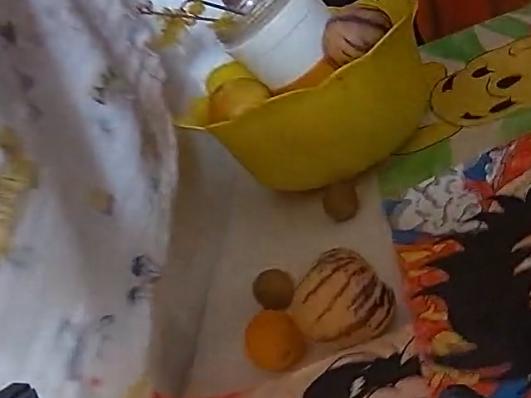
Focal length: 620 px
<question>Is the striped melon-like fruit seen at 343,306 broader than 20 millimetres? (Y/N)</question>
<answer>Y</answer>
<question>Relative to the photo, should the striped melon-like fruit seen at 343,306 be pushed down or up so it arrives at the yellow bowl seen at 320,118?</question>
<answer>up</answer>
